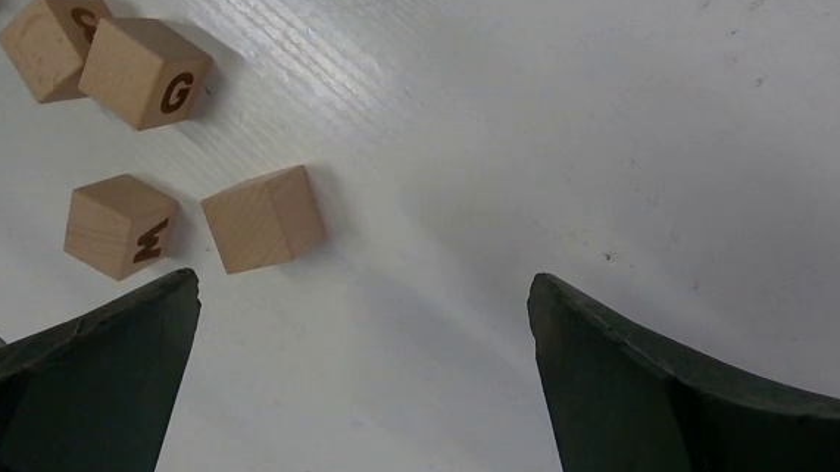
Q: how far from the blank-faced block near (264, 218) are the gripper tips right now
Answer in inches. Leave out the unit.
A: 2.6
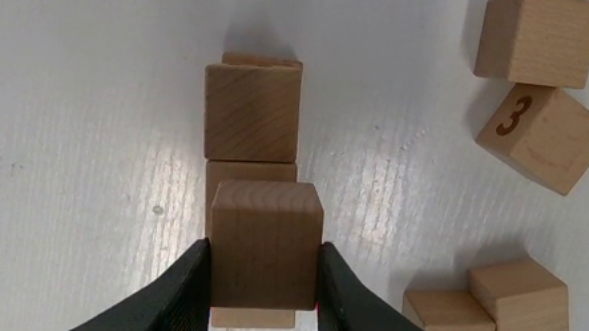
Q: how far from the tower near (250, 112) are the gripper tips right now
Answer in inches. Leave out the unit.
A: 1.7
